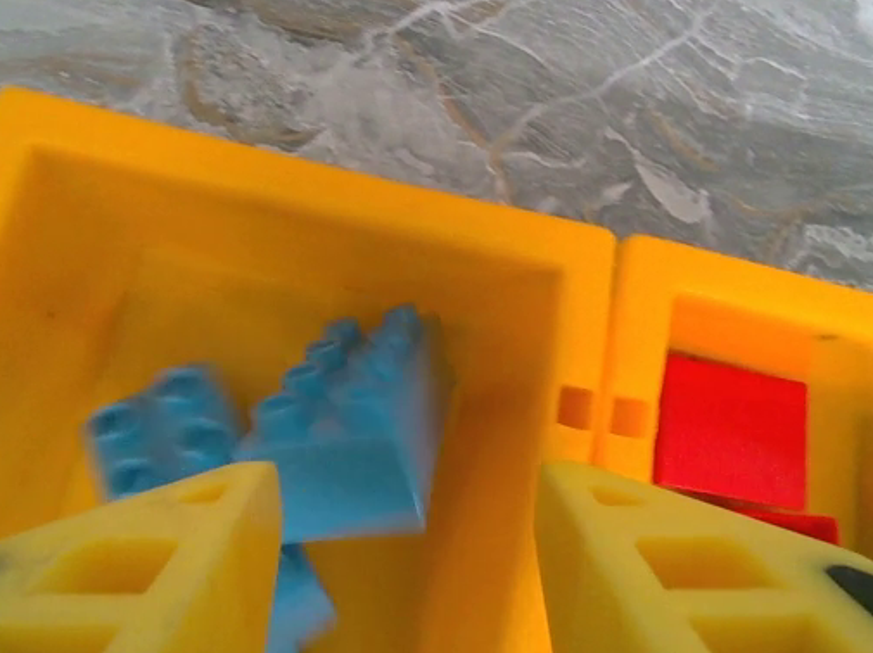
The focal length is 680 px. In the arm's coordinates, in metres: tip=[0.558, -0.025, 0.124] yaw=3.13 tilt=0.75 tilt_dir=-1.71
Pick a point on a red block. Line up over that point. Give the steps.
Red block: at (732, 424)
Going straight down, the gripper lands at: (384, 487)
Error right in the image ≈ 0.089 m
Error up in the image ≈ 0.013 m
Image right, in the arm's axes = (cos(yaw), sin(yaw)) = (cos(3.13), sin(3.13)) = (-1.000, 0.012)
Image up, in the arm's axes = (-sin(yaw), cos(yaw)) = (-0.012, -1.000)
Move = error right * image right + error up * image up = 0.089 * (-1.000, 0.012) + 0.013 * (-0.012, -1.000) = (-0.089, -0.012) m
Target = tip + move = (0.558, -0.025) + (-0.089, -0.012) = (0.469, -0.037) m
Length of the move = sqrt((-0.089)^2 + (-0.012)^2) = 0.090 m
Lined up before moving (within 0.02 m)? 0.090 >= 0.02, so no
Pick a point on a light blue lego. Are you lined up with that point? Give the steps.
Light blue lego: at (351, 429)
Going straight down, the gripper lands at: (384, 487)
Error right in the image ≈ -0.006 m
Error up in the image ≈ 0.011 m
Image right, in the arm's axes = (cos(yaw), sin(yaw)) = (cos(3.13), sin(3.13)) = (-1.000, 0.012)
Image up, in the arm's axes = (-sin(yaw), cos(yaw)) = (-0.012, -1.000)
Move = error right * image right + error up * image up = -0.006 * (-1.000, 0.012) + 0.011 * (-0.012, -1.000) = (0.006, -0.011) m
Target = tip + move = (0.558, -0.025) + (0.006, -0.011) = (0.564, -0.036) m
Length of the move = sqrt(0.006^2 + (-0.011)^2) = 0.013 m
Lined up (within 0.02 m)? 0.013 < 0.02, so yes
